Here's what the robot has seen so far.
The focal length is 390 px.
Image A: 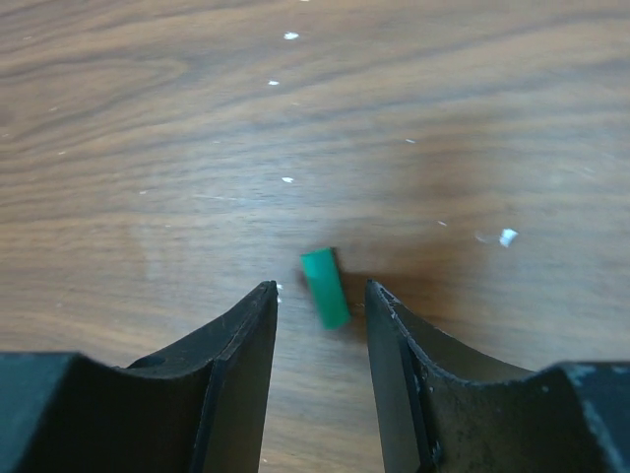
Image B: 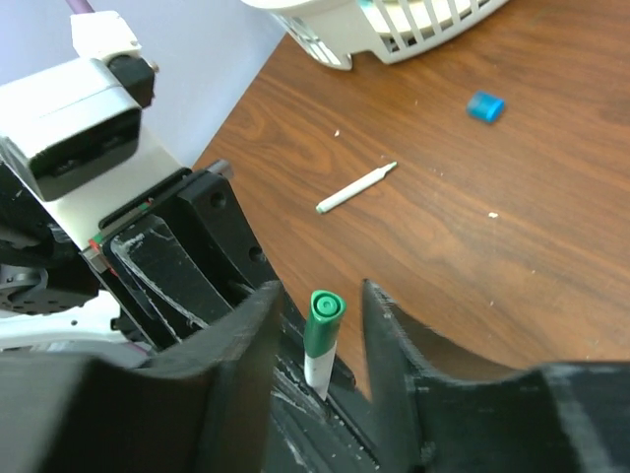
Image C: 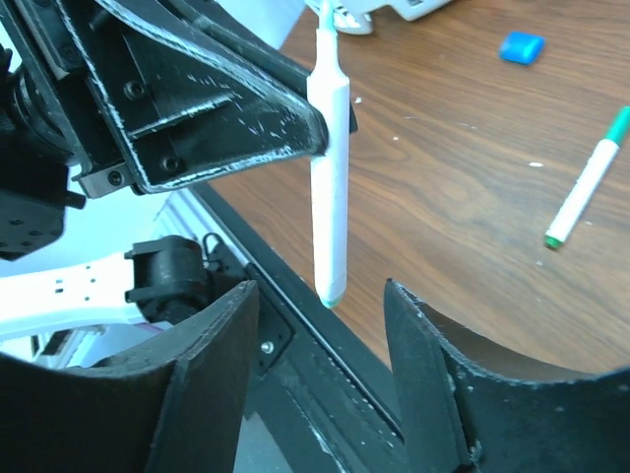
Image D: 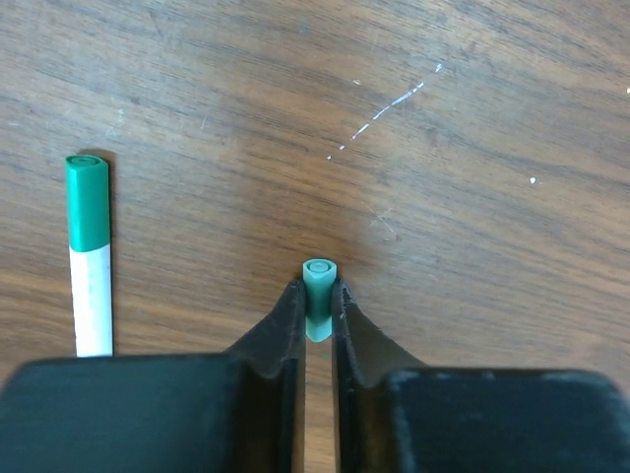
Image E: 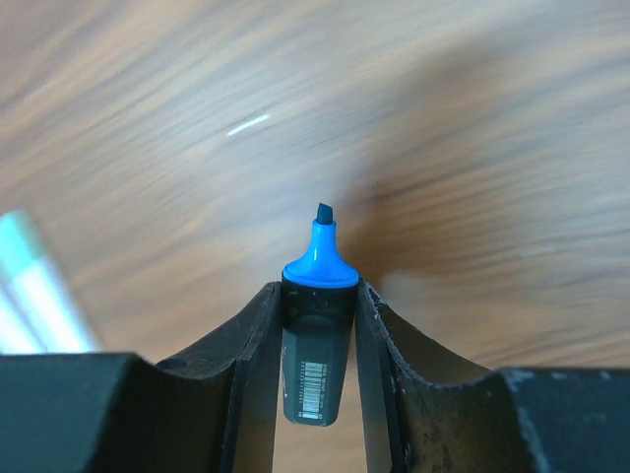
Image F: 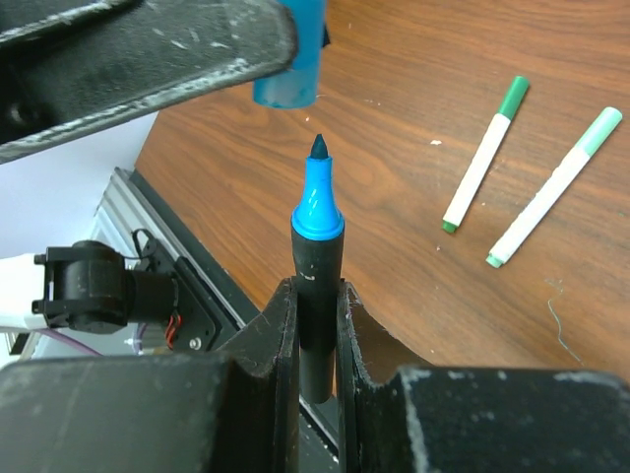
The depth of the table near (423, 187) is 32 centimetres.
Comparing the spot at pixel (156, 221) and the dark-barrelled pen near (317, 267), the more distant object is the spot at pixel (156, 221).
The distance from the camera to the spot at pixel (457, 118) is 31 centimetres.
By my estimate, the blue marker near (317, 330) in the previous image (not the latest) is 14 centimetres from the camera.
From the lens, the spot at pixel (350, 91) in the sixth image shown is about 38 centimetres away.
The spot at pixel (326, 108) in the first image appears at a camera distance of 15 centimetres.
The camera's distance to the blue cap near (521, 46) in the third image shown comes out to 36 centimetres.
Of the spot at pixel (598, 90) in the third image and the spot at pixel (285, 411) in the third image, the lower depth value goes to the spot at pixel (598, 90) in the third image.
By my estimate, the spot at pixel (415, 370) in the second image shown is 7 centimetres from the camera.
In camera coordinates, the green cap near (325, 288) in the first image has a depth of 15 centimetres.
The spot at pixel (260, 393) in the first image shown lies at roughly 11 centimetres from the camera.
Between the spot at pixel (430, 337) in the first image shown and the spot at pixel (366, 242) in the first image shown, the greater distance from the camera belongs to the spot at pixel (366, 242) in the first image shown.
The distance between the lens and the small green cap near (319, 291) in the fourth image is 14 centimetres.
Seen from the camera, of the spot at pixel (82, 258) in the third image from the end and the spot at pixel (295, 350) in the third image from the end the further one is the spot at pixel (82, 258) in the third image from the end.
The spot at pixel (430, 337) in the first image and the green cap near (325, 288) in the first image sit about 7 centimetres from each other.
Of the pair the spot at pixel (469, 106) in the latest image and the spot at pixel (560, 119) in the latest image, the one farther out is the spot at pixel (469, 106) in the latest image.
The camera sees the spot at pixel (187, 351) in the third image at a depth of 8 centimetres.
